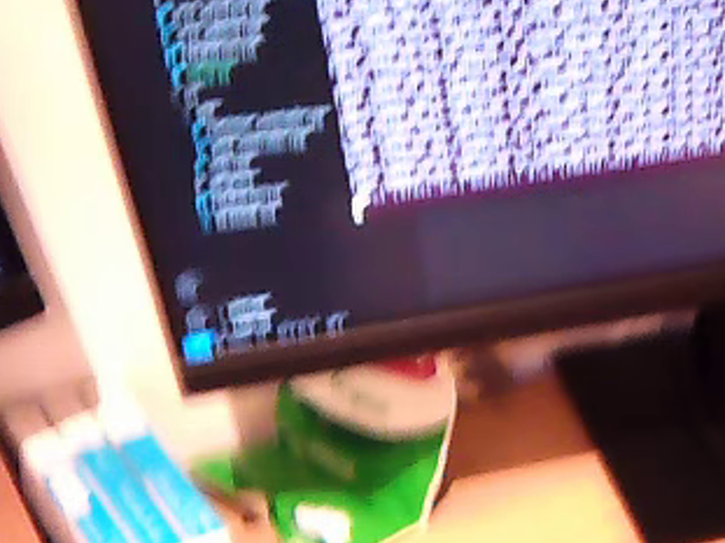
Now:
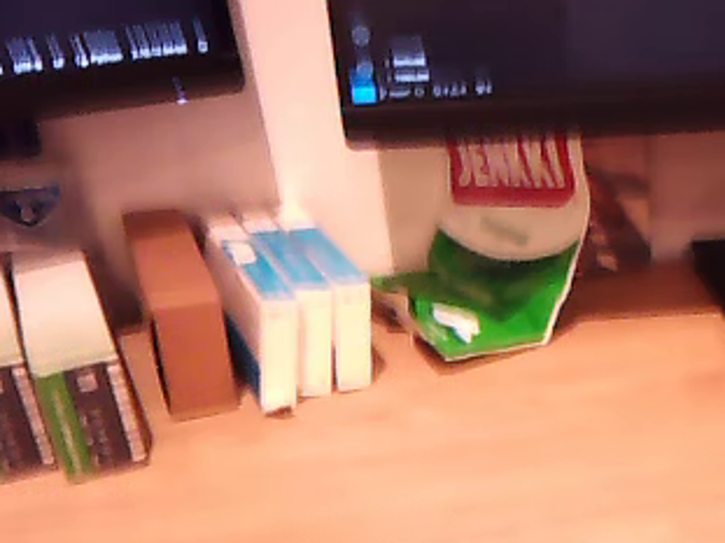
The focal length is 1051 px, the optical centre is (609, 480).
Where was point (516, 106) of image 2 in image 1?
[371, 338]
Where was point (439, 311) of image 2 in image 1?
[303, 515]
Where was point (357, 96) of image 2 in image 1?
[191, 351]
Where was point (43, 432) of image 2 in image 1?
out of view
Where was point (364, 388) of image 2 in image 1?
out of view
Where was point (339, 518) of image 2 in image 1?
out of view
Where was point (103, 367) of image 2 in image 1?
out of view
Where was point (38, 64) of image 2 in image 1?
out of view
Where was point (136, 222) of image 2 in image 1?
out of view
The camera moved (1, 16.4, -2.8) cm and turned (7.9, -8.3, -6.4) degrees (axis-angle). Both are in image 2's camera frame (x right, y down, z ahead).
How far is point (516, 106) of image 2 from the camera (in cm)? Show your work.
Match in image 1: (371, 338)
Lens distortion: small
Corrected for the turn = (371, 338) rotated by (-7.9, 8.3, 6.4) degrees = (537, 469)
Disparity in y = 469 − 106 = 363 px
Pixels from centre = 469 − 480 = -11 px
Depth = (focal length × move down − pixels from centre × move ahead) / disparity = (1051 × 16.4 − (-11) × (-2.8)) / 363 = (17236.4 − 30.8) / 363 = 17205.6 / 363 = 47.4 cm
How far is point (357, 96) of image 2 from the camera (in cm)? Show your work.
Match in image 1: (191, 351)
Lens distortion: small
Corrected for the turn = (191, 351) rotated by (-7.9, 8.3, 6.4) degrees = (370, 464)
Disparity in y = 464 − 96 = 368 px
Pixels from centre = 464 − 480 = -16 px
Depth = (focal length × move down − pixels from centre × move ahead) / disparity = (1051 × 16.4 − (-16) × (-2.8)) / 368 = (17236.4 − 44.8) / 368 = 17191.6 / 368 = 46.7 cm
